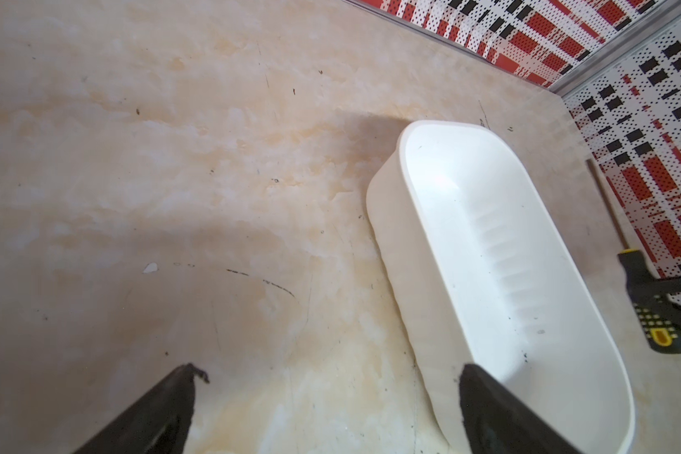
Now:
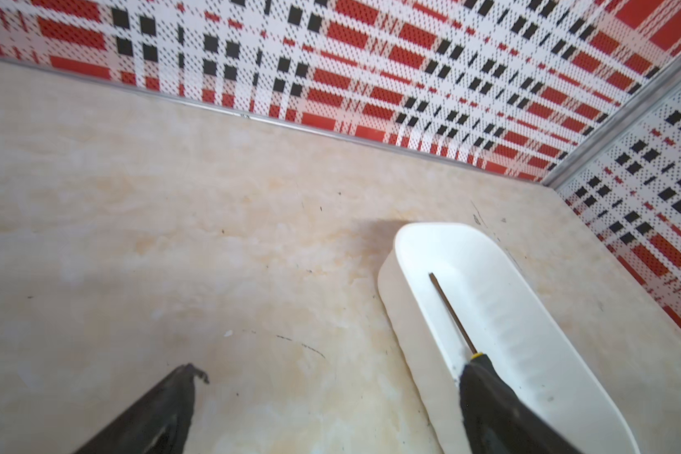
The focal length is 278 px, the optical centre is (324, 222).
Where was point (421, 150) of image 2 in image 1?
[427, 27]
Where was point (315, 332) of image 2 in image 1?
[282, 263]
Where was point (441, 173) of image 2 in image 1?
[448, 62]
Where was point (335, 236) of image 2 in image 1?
[313, 132]
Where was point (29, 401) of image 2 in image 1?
out of view
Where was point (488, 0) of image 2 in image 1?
out of view
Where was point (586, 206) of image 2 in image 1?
[589, 120]
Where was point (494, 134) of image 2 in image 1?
[518, 15]
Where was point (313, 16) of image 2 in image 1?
out of view
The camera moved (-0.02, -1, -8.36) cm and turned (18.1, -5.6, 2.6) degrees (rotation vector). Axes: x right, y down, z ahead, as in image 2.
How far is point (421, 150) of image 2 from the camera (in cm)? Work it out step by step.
Match in image 1: (427, 27)
Lens distortion: small, but non-square pixels can throw off triangulation
Depth ≈ 60.0 cm
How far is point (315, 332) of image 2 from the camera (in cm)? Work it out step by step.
Match in image 1: (282, 263)
Lens distortion: small, but non-square pixels can throw off triangulation
Depth ≈ 25.9 cm
